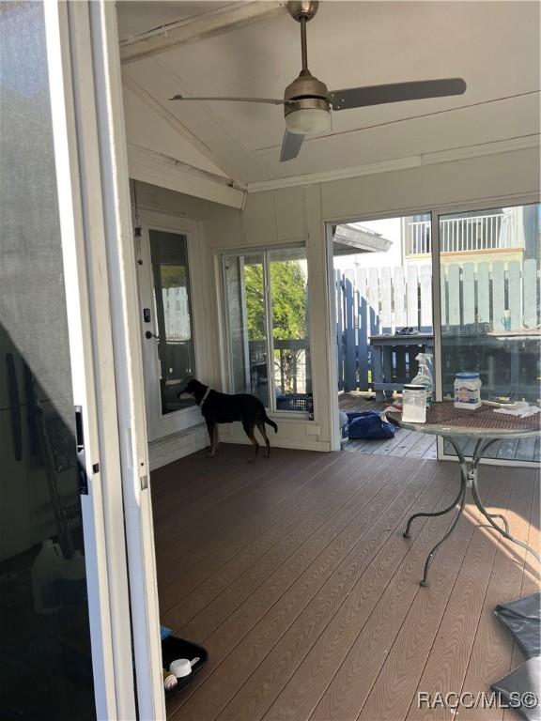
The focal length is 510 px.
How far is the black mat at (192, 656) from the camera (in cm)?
203.7
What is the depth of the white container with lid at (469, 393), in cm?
283.0
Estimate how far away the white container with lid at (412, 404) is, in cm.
262.5
